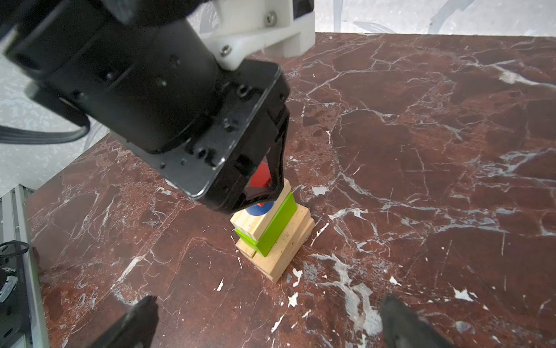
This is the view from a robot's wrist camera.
i need the depth for point column 423, row 44
Round it.
About 41 cm.
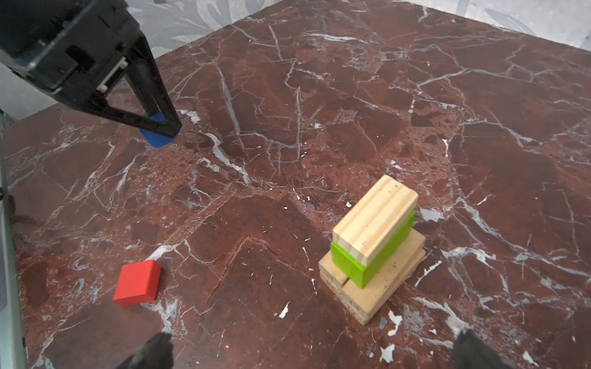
i need the depth for point column 563, row 148
Round it.
About 29 cm.
